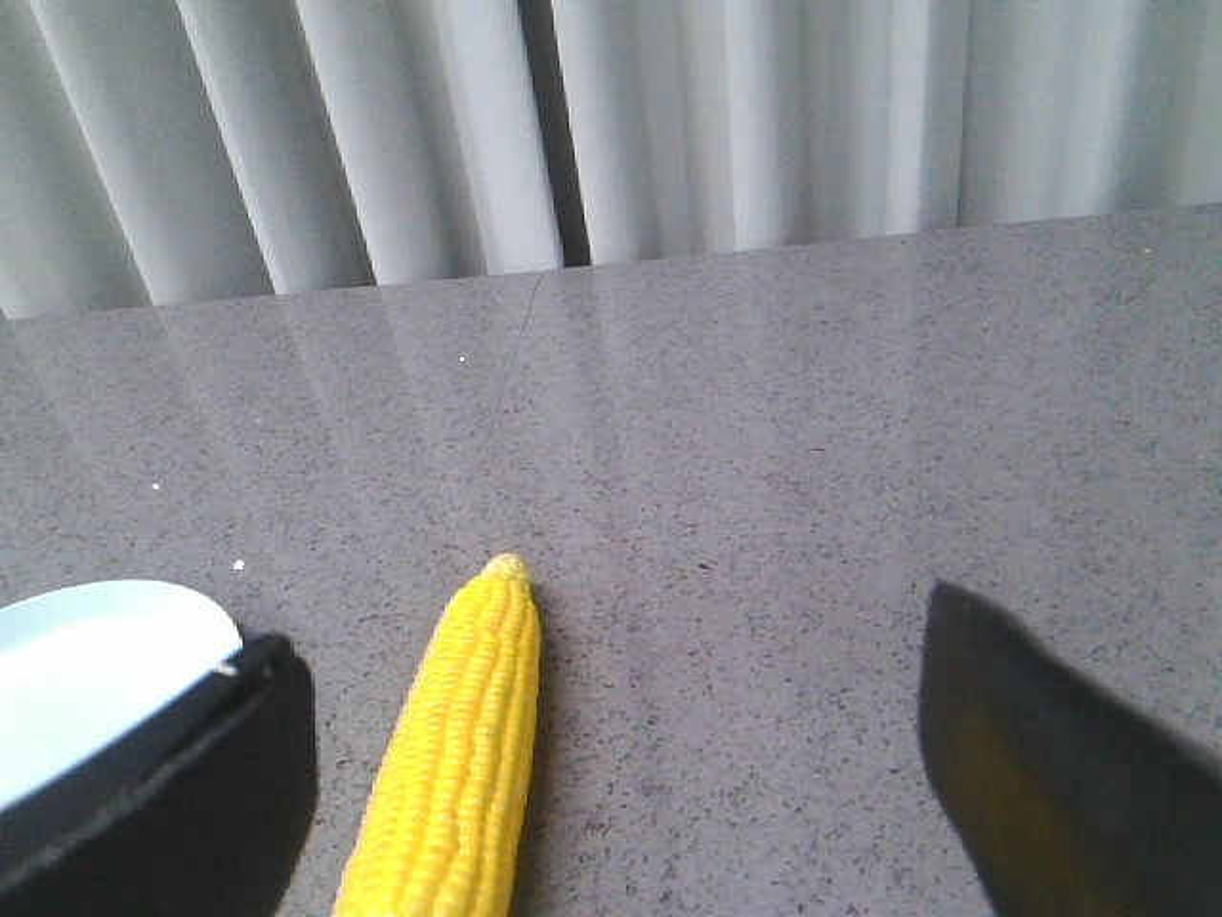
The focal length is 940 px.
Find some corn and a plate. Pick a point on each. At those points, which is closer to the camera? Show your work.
Corn: at (455, 749), depth ~ 30.1 cm
Plate: at (86, 679), depth ~ 41.7 cm
Depths: 30.1 < 41.7
Closer: corn
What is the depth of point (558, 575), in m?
0.434
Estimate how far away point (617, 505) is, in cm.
47.4
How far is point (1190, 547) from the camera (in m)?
0.397
